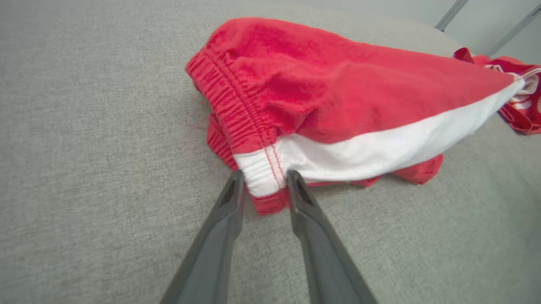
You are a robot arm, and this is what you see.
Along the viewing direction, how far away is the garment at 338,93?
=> 0.115 meters, roughly.
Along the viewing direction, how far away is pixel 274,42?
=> 0.126 meters, roughly.
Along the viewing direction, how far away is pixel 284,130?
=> 0.109 meters, roughly.
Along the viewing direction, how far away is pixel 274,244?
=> 0.119 meters, roughly.
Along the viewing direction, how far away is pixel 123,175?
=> 0.116 meters, roughly.
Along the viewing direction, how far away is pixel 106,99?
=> 0.139 meters, roughly.
